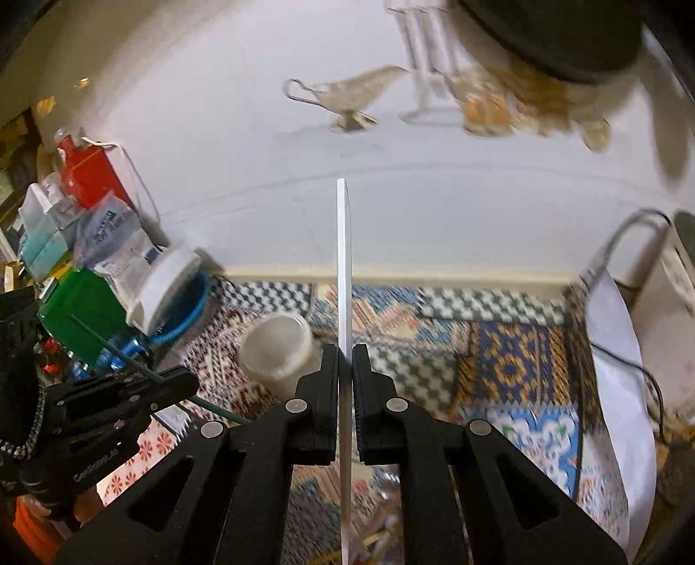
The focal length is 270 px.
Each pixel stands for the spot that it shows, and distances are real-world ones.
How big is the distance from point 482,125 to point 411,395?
0.317 m

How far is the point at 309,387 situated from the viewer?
90mm

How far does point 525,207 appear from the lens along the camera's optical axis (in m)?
0.257

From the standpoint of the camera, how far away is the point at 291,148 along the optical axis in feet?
0.978

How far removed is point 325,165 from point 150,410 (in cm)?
30.6

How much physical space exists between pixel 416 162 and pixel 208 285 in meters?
0.426

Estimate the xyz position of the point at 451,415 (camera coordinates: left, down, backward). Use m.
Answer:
(-0.130, 0.149, -0.266)

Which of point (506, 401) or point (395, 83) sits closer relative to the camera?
point (395, 83)

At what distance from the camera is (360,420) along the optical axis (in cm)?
7.4

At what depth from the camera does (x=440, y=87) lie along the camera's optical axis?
7.77 inches

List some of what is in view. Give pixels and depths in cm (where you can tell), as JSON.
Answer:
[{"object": "flat white utensil", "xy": [343, 260], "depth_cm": 13.3}, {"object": "red box", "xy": [89, 171]}, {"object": "green box", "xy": [85, 317]}]

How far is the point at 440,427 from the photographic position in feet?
0.230

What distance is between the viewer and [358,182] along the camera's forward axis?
31.2cm

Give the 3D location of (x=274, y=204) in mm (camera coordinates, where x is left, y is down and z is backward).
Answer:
(96, -121, -373)

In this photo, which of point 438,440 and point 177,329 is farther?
point 177,329

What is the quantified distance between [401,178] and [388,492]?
35.5cm

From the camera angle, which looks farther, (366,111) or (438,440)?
(366,111)

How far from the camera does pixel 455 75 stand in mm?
182
